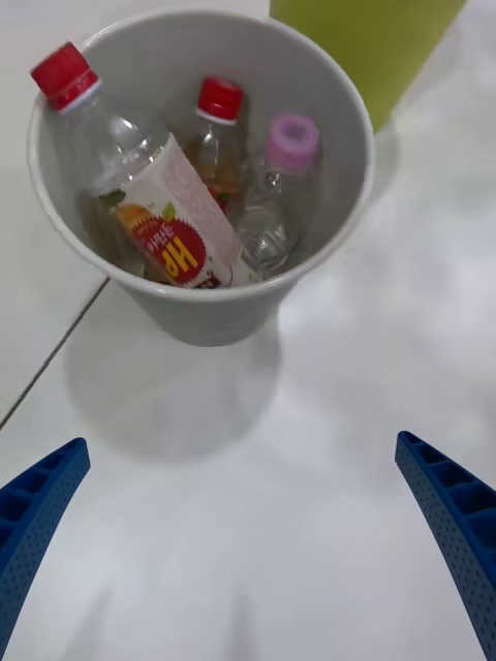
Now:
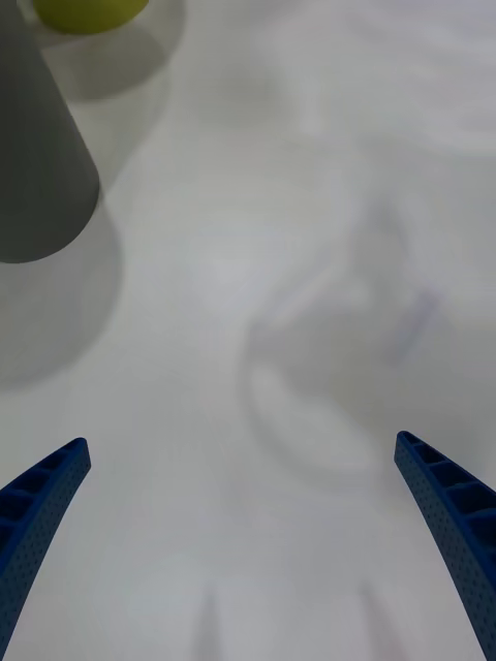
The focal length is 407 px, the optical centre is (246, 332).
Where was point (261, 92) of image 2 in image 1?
[439, 271]
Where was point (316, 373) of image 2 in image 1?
[411, 550]
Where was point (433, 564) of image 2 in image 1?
out of view
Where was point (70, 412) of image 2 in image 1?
[191, 502]
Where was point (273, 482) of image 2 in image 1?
[347, 636]
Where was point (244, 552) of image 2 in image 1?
out of view
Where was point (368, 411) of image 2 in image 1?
[444, 603]
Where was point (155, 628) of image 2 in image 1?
out of view
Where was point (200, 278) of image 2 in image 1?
[339, 424]
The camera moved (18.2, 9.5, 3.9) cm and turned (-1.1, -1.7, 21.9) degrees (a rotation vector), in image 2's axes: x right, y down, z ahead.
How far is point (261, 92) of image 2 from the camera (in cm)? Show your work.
Match in image 1: (439, 271)
Lens distortion: small
Corrected for the turn = (439, 271) rotated by (1.1, 1.7, -21.9) degrees = (416, 191)
Shift in x = 416 - 261 = 155 px
Pixels from centre = 416 - 246 = 170 px
Depth = (focal length × move right - pixels from centre × move ahead) / shift = (407 × 18.2 - 170 × 3.9) / 155 = (7407.4 - 663) / 155 = 6744.4 / 155 = 43.5 cm
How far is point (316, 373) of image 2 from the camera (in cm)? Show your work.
Match in image 1: (411, 550)
Lens distortion: small
Corrected for the turn = (411, 550) rotated by (1.1, 1.7, -21.9) degrees = (492, 464)
Shift in x = 492 - 316 = 176 px
Pixels from centre = 492 - 246 = 246 px
Depth = (focal length × move right - pixels from centre × move ahead) / shift = (407 × 18.2 - 246 × 3.9) / 176 = (7407.4 - 959.4) / 176 = 6448 / 176 = 36.6 cm
